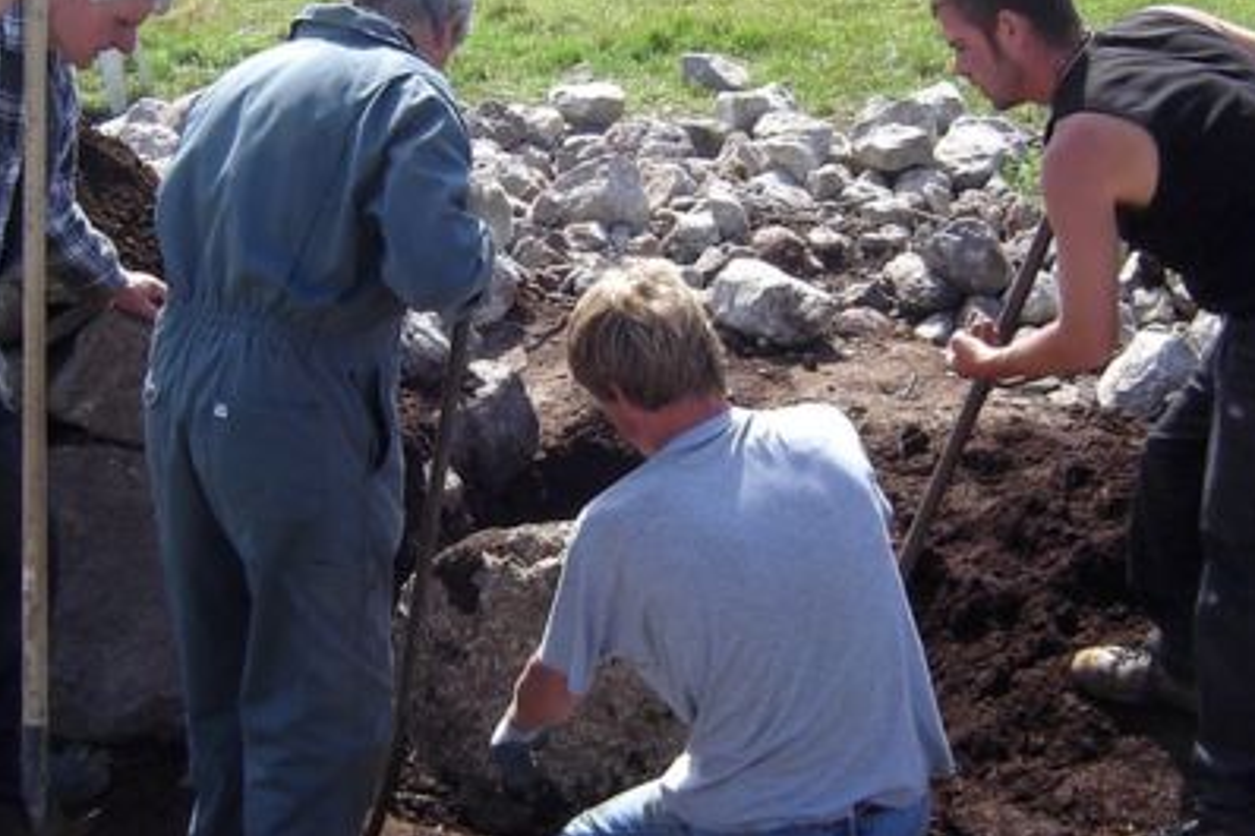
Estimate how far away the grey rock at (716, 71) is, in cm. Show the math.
Opposite edges: (680, 69), (751, 76)
Actual size ≈ 32.8 cm
Size in pixels = √((751 - 680)² + (76 - 69)²) = 71 px
Focal length ≈ 2360 px
Depth = focal length · actual size / size in pixels = 2360 · 32.8 / 71 = 1090.3 cm
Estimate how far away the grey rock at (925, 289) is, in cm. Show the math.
Opposite edges: (887, 260), (940, 313)
Actual size ≈ 25.2 cm
Size in pixels = √((940 - 887)² + (313 - 260)²) = 75 px
Depth = focal length · actual size / size in pixels = 2360 · 25.2 / 75 = 793.0 cm
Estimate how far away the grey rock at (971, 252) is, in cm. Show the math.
Opposite edges: (917, 252), (1005, 252)
Actual size ≈ 29.3 cm
Size in pixels = 1005 - 917 = 88 px
Depth = focal length · actual size / size in pixels = 2360 · 29.3 / 88 = 785.8 cm
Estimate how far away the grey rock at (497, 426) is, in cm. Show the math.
Opposite edges: (504, 360), (493, 493)
Actual size ≈ 36.8 cm
Size in pixels = √((504 - 493)² + (493 - 360)²) = 133 px
Depth = focal length · actual size / size in pixels = 2360 · 36.8 / 133 = 653.0 cm
